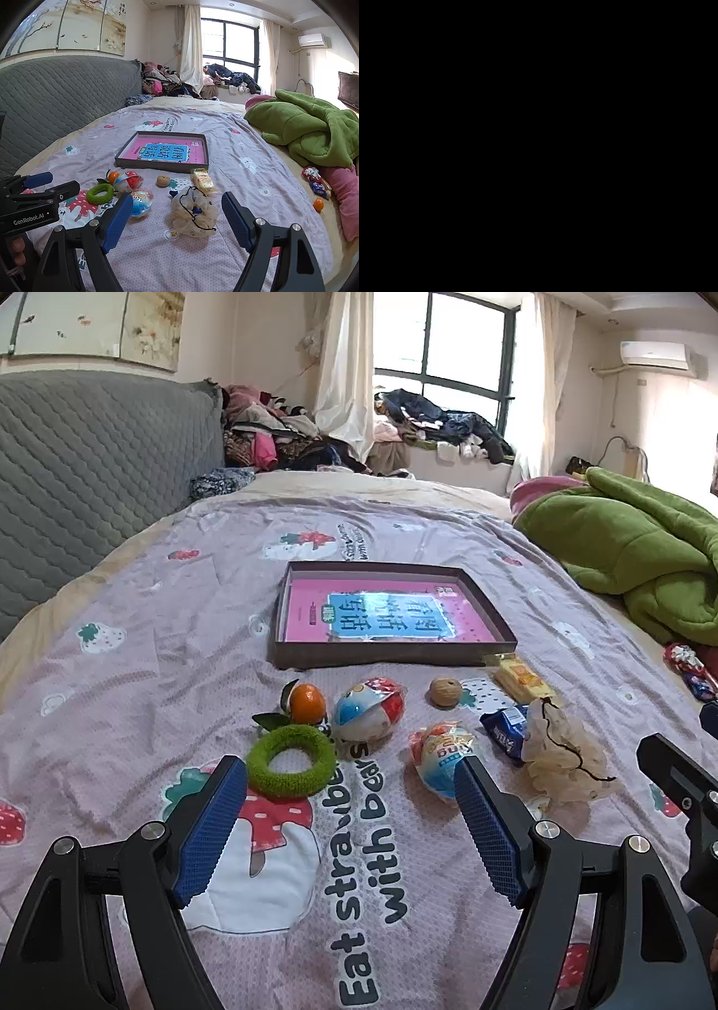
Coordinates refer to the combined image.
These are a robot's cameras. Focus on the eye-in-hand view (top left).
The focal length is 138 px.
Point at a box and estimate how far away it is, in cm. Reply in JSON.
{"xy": [161, 166], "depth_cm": 40.9}
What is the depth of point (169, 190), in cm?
33.3
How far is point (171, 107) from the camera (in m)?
1.02
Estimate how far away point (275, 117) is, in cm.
59.3
